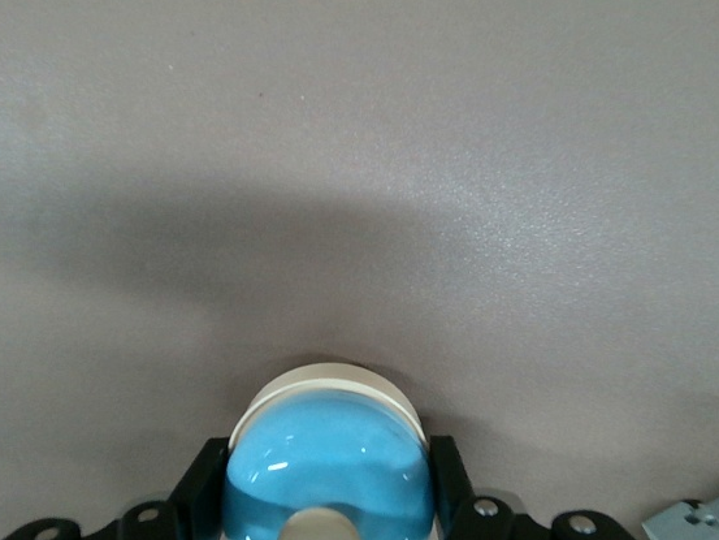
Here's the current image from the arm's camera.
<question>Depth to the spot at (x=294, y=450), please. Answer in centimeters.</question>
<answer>12.4 centimeters</answer>
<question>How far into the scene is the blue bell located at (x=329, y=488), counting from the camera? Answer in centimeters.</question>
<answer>12.0 centimeters</answer>
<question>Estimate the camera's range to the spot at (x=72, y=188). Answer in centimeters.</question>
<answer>15.8 centimeters</answer>
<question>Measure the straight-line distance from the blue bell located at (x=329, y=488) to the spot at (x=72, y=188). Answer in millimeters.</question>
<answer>121 millimeters</answer>
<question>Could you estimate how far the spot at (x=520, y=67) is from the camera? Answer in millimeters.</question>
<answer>152 millimeters</answer>
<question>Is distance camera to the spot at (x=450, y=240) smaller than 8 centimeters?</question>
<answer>no</answer>
